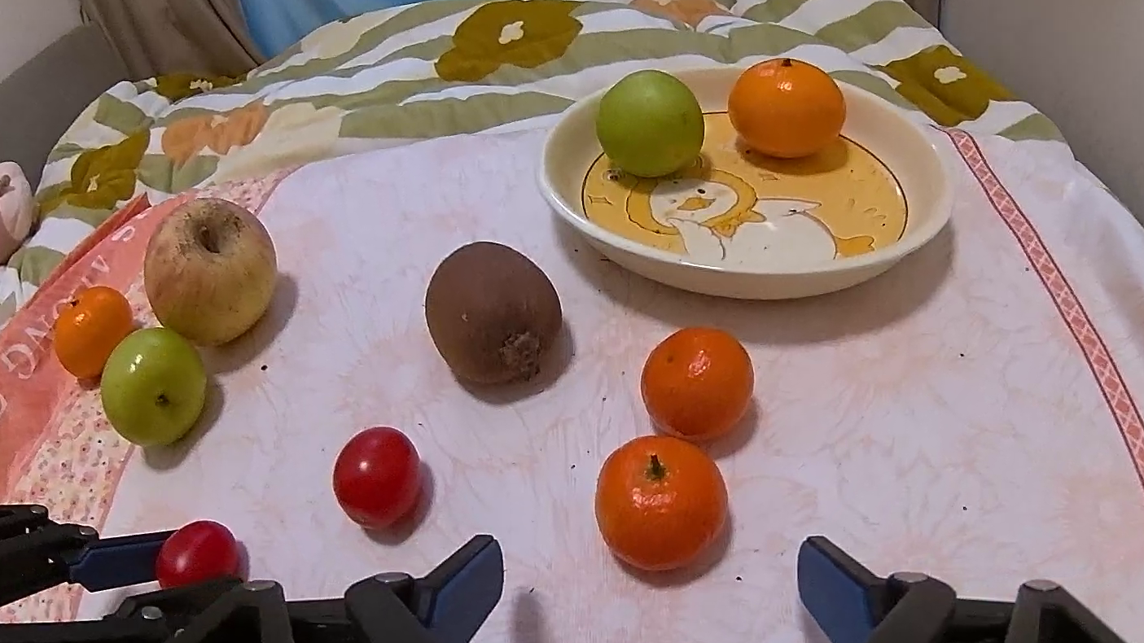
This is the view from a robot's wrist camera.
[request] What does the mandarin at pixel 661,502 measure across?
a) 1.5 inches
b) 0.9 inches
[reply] a
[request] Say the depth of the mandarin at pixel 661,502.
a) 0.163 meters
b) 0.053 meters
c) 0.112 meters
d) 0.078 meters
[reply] a
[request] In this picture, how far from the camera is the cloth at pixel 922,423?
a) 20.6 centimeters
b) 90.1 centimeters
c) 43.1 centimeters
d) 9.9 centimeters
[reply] a
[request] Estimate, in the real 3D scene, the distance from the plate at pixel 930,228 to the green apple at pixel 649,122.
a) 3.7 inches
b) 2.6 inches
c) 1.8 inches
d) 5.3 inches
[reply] d
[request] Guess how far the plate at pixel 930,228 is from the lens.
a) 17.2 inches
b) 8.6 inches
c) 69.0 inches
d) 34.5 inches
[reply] b
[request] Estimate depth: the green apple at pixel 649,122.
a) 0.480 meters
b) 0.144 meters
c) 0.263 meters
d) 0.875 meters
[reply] c
